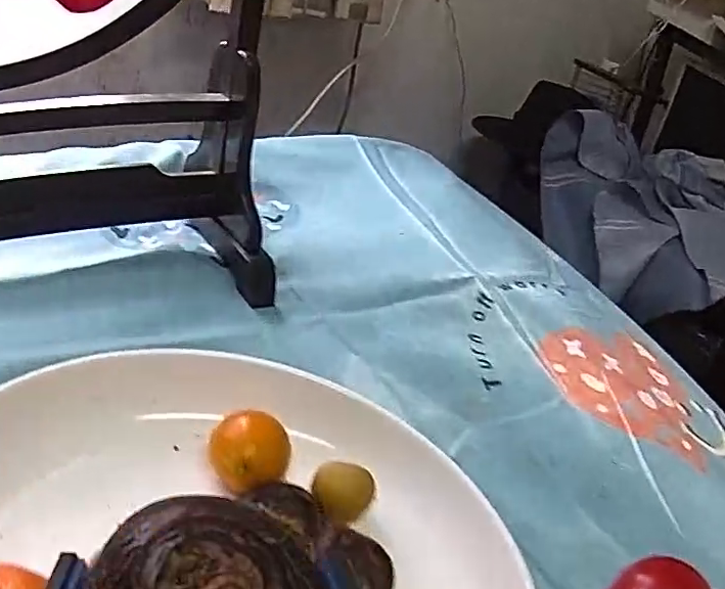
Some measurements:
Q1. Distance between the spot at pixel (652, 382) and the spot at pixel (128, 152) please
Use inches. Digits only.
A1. 18.2

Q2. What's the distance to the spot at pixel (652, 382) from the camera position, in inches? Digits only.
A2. 17.2

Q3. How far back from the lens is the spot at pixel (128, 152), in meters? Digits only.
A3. 0.512

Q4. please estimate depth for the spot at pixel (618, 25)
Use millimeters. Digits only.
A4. 1360

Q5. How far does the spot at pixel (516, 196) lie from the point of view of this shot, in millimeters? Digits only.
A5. 1247

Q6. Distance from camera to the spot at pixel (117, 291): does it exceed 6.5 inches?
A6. Yep

